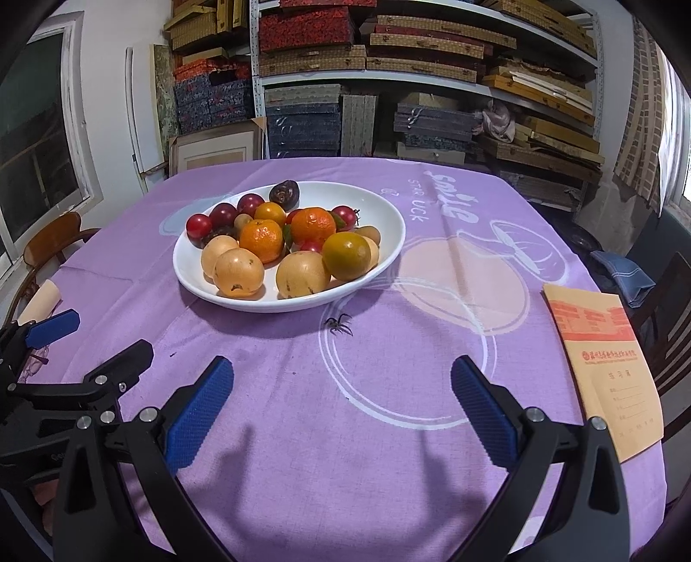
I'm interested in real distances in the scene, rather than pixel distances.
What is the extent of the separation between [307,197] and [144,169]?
1.423 m

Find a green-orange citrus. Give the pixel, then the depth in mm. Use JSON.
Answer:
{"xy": [347, 256], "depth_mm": 193}

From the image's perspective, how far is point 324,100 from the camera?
108.6 cm

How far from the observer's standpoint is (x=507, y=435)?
5.9cm

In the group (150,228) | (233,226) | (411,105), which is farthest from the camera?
(411,105)

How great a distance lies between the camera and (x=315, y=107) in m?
1.108

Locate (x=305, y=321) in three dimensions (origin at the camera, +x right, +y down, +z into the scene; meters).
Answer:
(-0.030, 0.031, 0.219)

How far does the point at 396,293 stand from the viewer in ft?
0.792

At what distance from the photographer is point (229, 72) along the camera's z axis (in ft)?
3.798

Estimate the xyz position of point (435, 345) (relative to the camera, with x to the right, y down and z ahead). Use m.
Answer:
(0.075, 0.048, 0.197)

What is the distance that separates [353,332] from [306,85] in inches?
53.79

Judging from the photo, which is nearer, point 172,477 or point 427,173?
point 172,477

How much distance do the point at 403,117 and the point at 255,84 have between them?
776 millimetres

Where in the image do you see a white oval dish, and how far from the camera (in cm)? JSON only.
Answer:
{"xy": [380, 208], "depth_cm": 31.4}

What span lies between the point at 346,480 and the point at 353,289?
13.4 cm

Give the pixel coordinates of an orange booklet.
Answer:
(605,368)

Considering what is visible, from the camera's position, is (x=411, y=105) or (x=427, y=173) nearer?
(x=427, y=173)

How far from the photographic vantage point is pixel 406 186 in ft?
1.538

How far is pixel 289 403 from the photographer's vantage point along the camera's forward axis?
163 millimetres

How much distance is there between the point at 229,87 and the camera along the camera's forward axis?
3.560 feet
